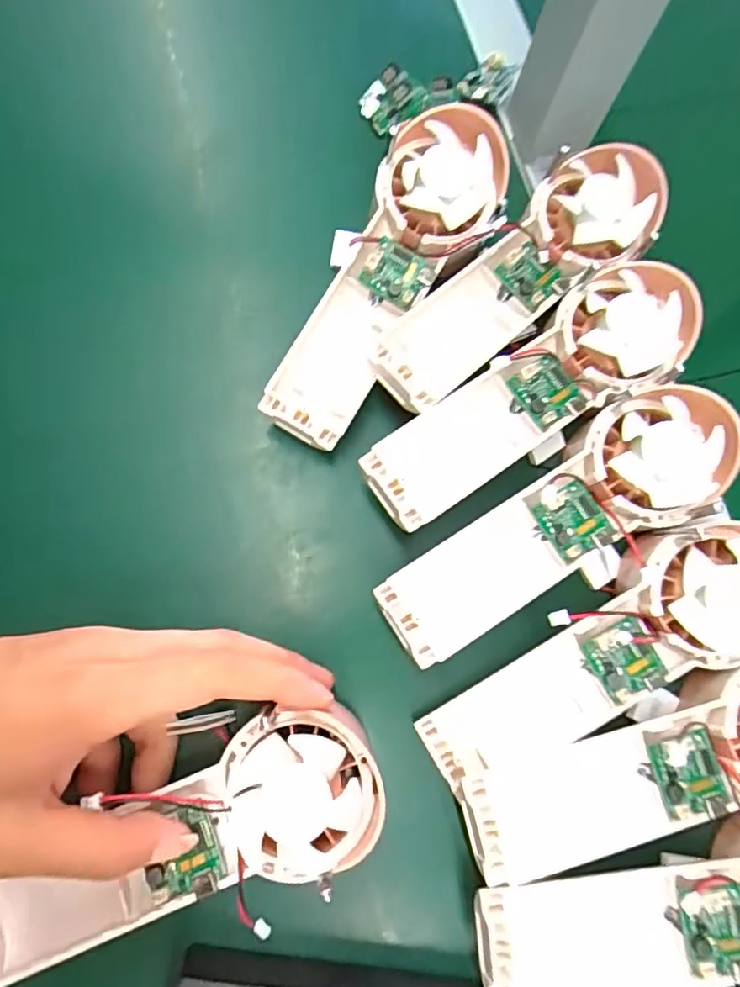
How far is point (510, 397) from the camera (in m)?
0.265
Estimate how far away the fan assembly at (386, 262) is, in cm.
29.2
